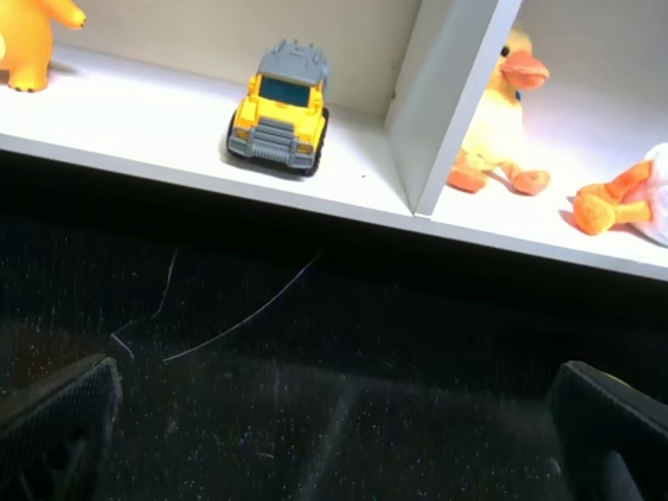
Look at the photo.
Q1. Does the camera see pixel [22, 283] at a greater distance than pixel [628, 258]?
A1. no

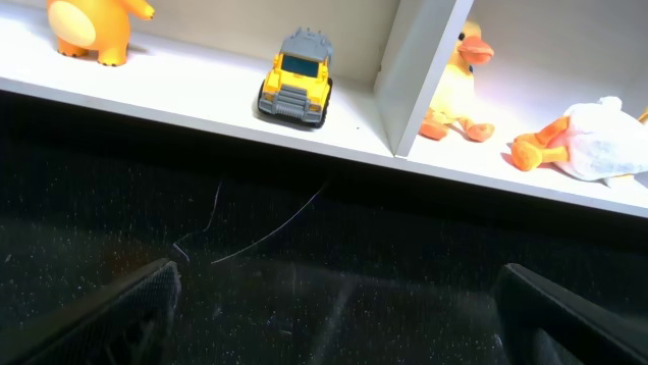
Q2. Does the camera see pixel [268, 331] at a greater distance than pixel [460, 266]?
A2. no

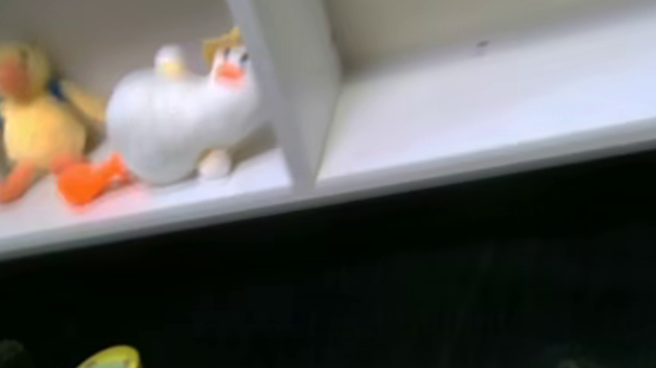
Q3. Does the camera see pixel [509, 186] at a greater distance than pixel [595, 152]?
A3. yes

